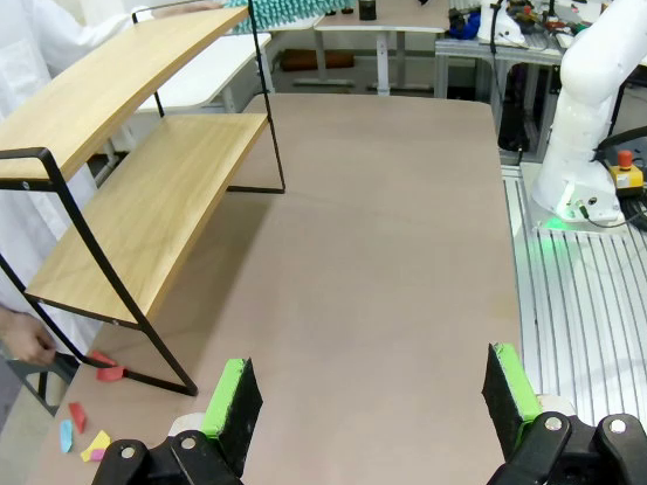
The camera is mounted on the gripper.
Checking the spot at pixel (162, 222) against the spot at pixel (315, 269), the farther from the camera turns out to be the spot at pixel (315, 269).
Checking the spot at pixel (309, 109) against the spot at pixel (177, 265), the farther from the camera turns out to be the spot at pixel (309, 109).
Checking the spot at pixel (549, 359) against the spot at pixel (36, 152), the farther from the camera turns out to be the spot at pixel (549, 359).
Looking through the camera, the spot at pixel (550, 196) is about 81.6 centimeters away.
